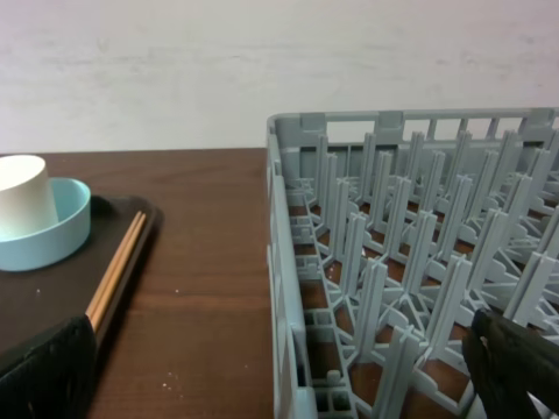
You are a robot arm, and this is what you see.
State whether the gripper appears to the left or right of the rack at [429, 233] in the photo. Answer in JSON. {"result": "left"}
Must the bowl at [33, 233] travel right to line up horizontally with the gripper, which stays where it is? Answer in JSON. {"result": true}
